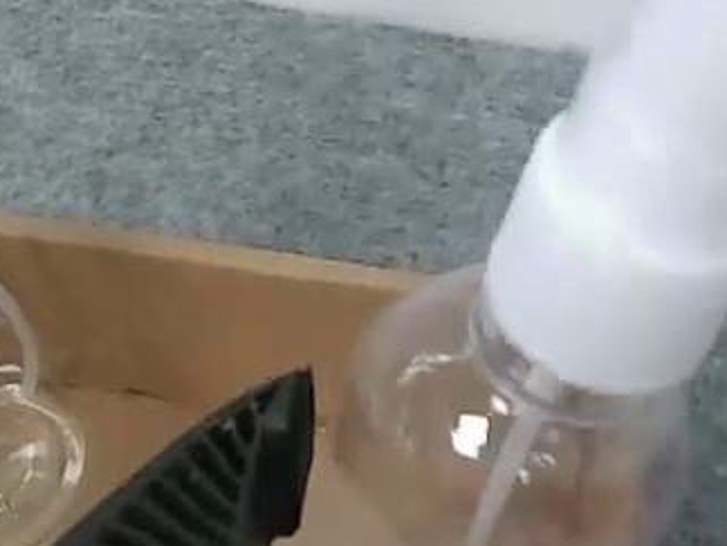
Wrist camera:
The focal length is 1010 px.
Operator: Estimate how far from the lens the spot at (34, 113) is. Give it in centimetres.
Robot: 34.8
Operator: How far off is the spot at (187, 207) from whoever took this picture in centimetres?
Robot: 32.3
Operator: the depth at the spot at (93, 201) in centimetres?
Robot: 32.7
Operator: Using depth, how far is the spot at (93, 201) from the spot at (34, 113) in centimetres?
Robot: 4.5
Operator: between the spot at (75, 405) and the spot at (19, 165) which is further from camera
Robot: spot at (19, 165)
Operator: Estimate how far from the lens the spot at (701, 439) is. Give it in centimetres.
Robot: 26.2
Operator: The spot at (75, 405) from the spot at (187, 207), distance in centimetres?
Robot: 8.0
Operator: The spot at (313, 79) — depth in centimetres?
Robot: 35.5
